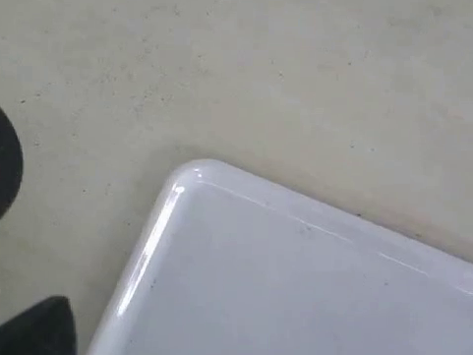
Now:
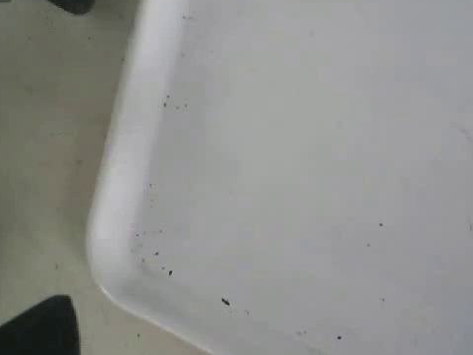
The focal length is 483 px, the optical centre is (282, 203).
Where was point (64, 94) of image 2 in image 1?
[75, 267]
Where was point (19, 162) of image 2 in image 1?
hidden
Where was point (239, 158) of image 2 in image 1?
[198, 331]
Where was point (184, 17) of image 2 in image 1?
[173, 236]
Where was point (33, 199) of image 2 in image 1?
hidden
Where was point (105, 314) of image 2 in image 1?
out of view
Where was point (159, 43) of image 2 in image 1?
[154, 249]
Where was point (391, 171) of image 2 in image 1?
[291, 353]
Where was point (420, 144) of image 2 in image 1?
[308, 339]
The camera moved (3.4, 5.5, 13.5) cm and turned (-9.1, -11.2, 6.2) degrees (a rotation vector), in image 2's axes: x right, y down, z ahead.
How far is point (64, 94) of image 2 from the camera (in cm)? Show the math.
Same point in image 1: (75, 267)
Lens distortion: small
With the camera's turn undone = (75, 267) rotated by (9.1, 11.2, -6.2) degrees = (184, 204)
Shift in x = 184 − 64 = 120 px
Pixels from centre = 184 − 282 = -98 px
Depth = (focal length × move right − pixels from centre × move ahead) / shift = (483 × 3.4 − (-98) × 13.5) / 120 = (1642.2 − (-1323)) / 120 = 2965.2 / 120 = 24.7 cm
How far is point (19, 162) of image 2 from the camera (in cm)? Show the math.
Same point in image 1: hidden, so can't triangulate
Depth by eye ≈ 26.2 cm
